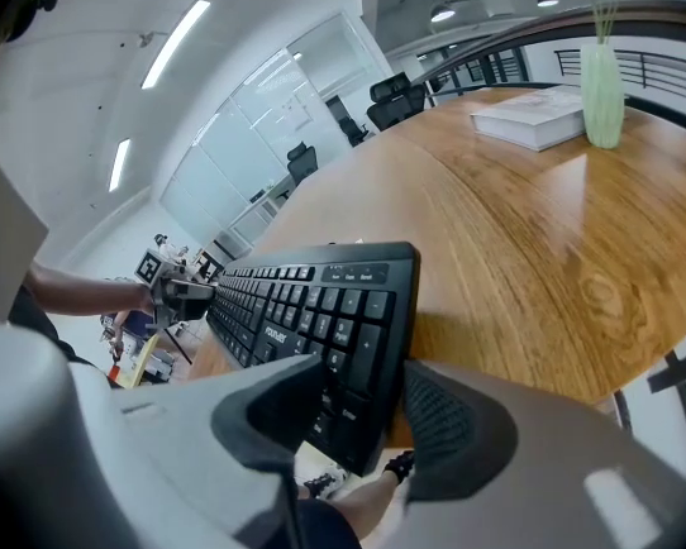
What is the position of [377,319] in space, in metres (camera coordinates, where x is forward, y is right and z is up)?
(0.097, 0.018, -0.023)

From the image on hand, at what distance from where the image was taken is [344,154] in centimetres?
79.5

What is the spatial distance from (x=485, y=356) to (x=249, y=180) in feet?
13.327

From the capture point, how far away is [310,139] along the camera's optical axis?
2648 millimetres

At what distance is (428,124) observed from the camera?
45.2 cm

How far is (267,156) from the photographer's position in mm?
2885

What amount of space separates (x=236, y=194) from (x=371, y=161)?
12.905 feet

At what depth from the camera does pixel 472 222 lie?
155mm

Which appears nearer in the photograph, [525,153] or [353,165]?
[525,153]

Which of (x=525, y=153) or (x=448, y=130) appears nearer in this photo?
(x=525, y=153)

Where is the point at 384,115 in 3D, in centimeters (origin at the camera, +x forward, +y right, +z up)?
(129.5, 31.8, 133.8)

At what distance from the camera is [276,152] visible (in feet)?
9.290

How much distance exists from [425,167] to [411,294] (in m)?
0.282

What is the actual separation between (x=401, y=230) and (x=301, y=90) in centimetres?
334.4

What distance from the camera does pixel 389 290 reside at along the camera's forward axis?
0.100 m

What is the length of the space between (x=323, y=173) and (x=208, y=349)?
0.708 m

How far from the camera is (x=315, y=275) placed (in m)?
0.127

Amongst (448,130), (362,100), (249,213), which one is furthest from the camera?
(362,100)

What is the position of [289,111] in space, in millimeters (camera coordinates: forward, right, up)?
(2365, -889, 2472)

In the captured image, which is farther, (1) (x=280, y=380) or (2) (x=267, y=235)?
(2) (x=267, y=235)

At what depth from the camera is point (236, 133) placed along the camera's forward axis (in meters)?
2.625

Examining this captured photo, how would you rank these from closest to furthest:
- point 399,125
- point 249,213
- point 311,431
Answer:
1. point 311,431
2. point 399,125
3. point 249,213

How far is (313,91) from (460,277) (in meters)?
3.384
